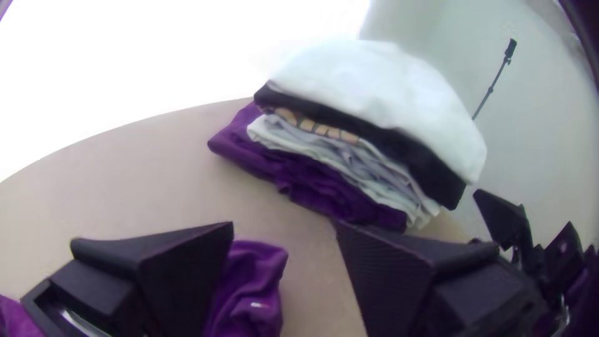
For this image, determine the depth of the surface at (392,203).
About 26.1 cm
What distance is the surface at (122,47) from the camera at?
About 29.0 cm
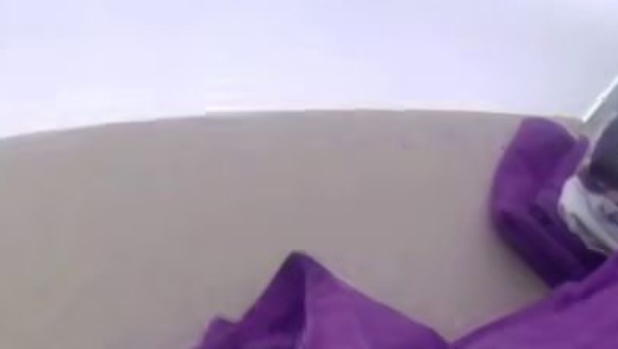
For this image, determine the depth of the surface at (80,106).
About 49.2 cm
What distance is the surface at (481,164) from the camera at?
About 51.8 cm
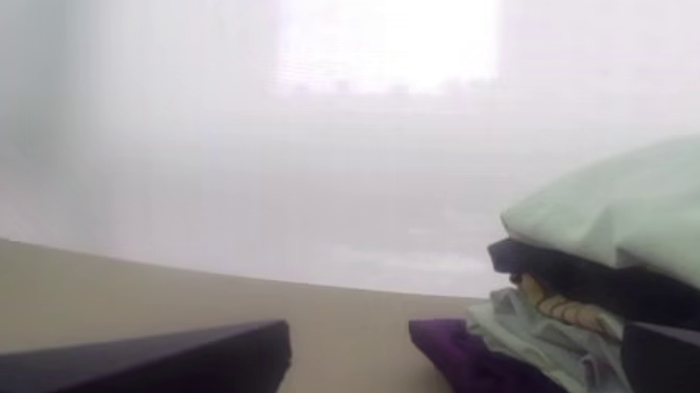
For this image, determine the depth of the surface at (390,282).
About 71.4 cm
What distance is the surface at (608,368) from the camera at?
About 23.2 cm
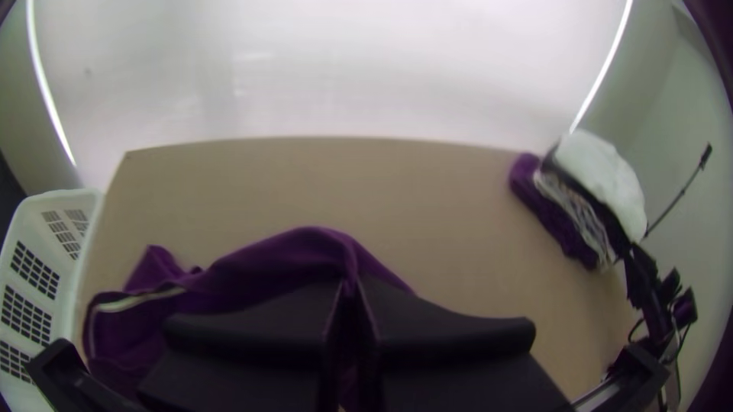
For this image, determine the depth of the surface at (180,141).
About 57.8 cm
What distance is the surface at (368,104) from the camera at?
About 62.2 cm
